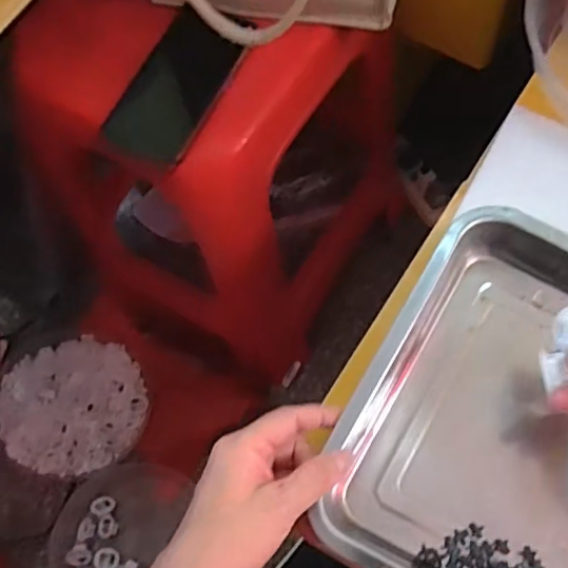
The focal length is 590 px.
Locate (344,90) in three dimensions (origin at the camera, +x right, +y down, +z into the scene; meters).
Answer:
(0.116, -0.322, 1.091)

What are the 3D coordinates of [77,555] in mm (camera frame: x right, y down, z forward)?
(-319, 436, 923)

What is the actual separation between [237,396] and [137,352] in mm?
194

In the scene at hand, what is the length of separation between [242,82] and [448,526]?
43.8cm

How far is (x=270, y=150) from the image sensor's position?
0.650m

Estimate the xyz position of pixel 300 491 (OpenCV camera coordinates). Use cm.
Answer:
(1.1, 12.5, 33.5)

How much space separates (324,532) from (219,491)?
0.235 feet

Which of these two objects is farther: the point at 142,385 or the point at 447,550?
the point at 142,385

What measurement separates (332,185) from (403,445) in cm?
80.9

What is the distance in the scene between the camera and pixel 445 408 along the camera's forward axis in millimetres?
410

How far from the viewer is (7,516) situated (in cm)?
104.8

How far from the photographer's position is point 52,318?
109.4 centimetres

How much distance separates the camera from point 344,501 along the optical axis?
14.86 inches

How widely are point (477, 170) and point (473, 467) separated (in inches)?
9.67

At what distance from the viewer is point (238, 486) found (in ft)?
1.099

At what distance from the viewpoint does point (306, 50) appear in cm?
63.7

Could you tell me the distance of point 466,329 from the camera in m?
0.429

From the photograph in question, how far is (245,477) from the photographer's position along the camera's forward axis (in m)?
0.338

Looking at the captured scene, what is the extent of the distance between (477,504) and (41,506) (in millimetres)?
835

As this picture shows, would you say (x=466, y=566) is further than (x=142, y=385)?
No
